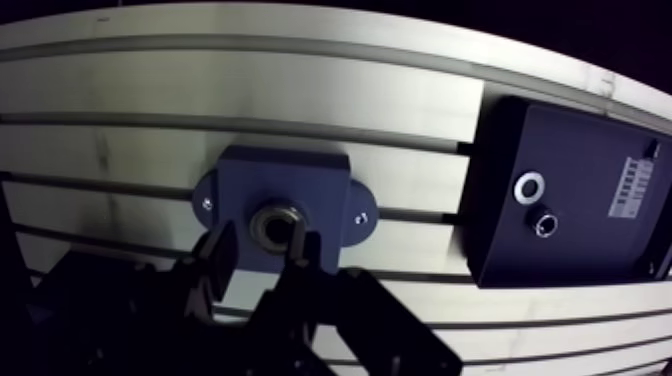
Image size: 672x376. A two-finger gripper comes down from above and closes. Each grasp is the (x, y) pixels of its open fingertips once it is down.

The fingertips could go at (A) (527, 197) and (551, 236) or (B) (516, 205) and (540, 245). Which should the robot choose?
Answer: A

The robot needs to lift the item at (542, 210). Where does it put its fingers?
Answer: [[517, 236], [559, 195]]

